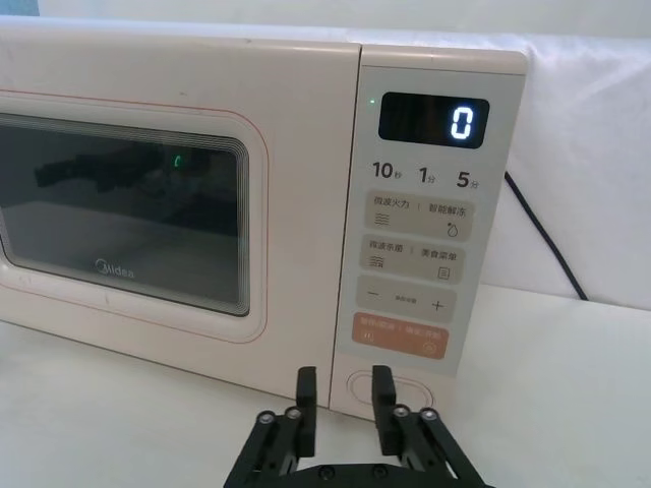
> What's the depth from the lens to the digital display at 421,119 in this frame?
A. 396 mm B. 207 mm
B. 207 mm
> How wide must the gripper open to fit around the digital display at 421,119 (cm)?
2.3 cm.
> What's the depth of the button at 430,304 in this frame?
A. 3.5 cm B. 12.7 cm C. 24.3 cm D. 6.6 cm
C. 24.3 cm
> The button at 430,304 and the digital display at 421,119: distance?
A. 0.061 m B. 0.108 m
B. 0.108 m
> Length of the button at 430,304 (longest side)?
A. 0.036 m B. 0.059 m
B. 0.059 m
